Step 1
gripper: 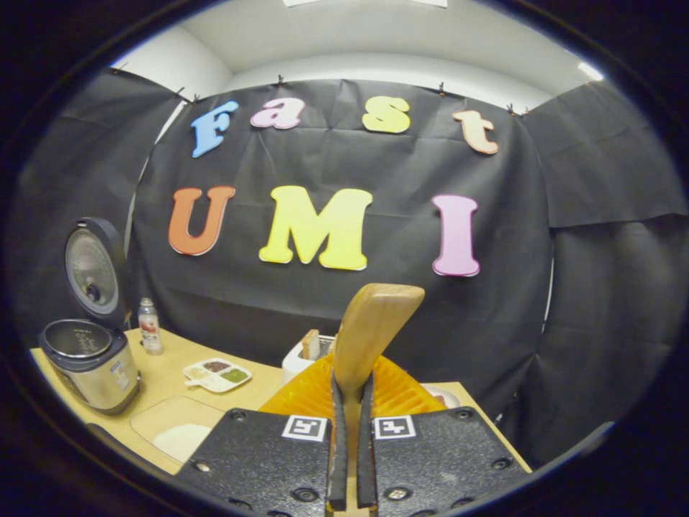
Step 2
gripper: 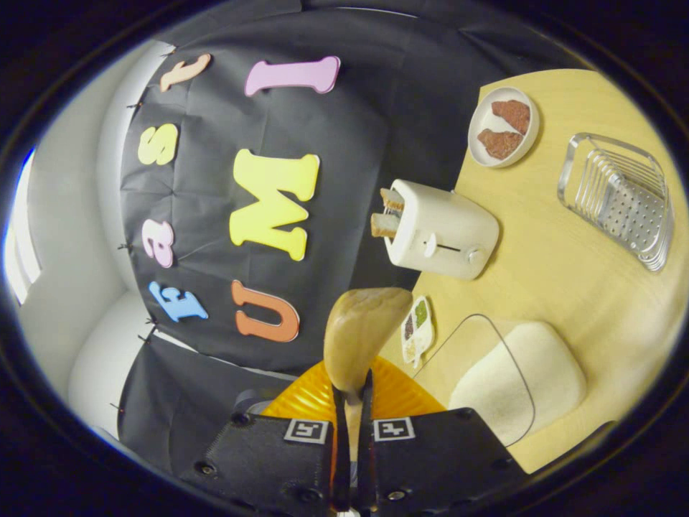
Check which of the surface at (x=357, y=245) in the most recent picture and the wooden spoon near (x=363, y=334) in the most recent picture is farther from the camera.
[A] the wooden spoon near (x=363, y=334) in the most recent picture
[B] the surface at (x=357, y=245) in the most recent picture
B
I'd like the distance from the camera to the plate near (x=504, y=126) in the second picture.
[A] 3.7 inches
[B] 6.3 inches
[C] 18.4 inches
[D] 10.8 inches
D
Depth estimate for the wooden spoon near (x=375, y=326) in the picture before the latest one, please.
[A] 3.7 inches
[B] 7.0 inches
A
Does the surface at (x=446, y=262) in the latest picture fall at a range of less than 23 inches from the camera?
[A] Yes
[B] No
A
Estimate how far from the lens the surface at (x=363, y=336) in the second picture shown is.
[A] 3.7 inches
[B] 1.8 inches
A
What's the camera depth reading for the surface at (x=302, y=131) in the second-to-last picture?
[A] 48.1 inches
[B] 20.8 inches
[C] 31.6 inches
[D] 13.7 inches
C
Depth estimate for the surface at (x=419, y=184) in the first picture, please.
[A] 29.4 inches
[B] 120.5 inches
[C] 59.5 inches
A
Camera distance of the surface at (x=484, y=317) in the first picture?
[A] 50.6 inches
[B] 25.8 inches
B
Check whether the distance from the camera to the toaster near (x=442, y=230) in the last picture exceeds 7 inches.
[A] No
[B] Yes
B
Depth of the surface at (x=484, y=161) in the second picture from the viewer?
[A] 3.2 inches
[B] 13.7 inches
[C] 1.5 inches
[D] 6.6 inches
B
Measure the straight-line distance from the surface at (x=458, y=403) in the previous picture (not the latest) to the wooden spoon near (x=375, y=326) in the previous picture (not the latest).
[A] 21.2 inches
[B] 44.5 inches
A
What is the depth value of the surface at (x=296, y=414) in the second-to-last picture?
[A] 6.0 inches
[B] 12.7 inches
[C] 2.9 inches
C
